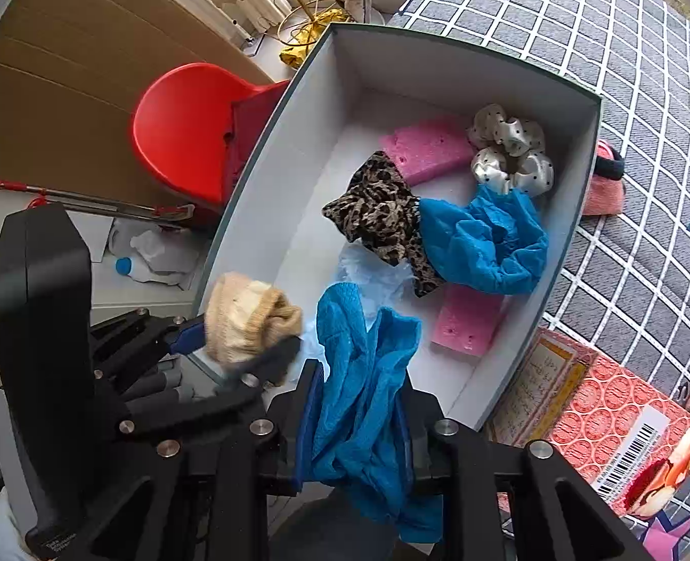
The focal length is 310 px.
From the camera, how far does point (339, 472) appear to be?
8.2cm

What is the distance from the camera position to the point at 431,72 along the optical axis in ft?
0.66

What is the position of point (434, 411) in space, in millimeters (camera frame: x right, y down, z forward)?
(26, 38, 83)

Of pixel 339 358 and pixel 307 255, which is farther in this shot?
pixel 307 255

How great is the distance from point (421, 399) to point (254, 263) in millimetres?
203

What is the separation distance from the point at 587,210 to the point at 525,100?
3.85 inches

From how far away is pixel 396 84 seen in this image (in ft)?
0.80

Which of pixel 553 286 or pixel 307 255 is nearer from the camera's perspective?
pixel 553 286

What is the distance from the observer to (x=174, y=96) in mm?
499

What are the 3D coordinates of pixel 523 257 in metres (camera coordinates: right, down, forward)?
(0.101, -0.014, 0.157)

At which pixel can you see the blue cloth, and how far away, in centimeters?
(362,397), 9.1 centimeters

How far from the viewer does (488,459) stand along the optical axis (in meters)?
0.06

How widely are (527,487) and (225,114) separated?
77.6 cm

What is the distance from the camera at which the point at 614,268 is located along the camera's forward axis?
19.5 cm

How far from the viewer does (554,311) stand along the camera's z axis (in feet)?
0.71

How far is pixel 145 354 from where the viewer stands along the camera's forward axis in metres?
0.14

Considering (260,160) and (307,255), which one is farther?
(307,255)

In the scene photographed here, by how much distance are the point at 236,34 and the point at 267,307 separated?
140.4cm
